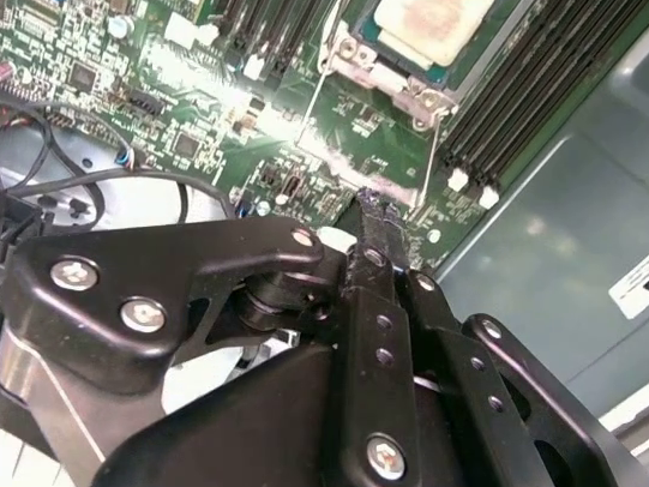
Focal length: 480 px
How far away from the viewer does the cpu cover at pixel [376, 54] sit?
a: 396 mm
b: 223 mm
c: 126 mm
b
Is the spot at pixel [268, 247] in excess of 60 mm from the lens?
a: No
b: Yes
b
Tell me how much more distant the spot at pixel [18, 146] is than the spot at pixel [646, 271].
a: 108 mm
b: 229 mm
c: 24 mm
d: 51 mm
a
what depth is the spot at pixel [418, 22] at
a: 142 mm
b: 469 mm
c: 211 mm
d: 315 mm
c
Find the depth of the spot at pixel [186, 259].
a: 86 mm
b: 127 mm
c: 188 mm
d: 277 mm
a
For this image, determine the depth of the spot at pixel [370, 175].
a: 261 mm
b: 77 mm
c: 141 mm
a
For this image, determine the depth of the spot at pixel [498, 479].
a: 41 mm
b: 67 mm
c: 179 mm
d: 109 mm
b
